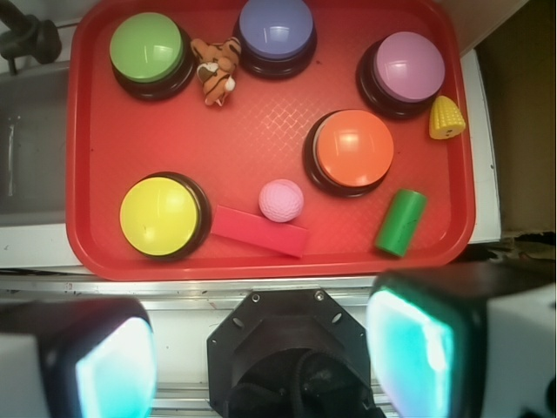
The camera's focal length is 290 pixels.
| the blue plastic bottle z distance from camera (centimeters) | no blue plastic bottle visible |
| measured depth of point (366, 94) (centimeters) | 29 |
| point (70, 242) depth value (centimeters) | 28 |
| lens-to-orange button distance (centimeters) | 26 |
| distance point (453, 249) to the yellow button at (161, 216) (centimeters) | 29 |
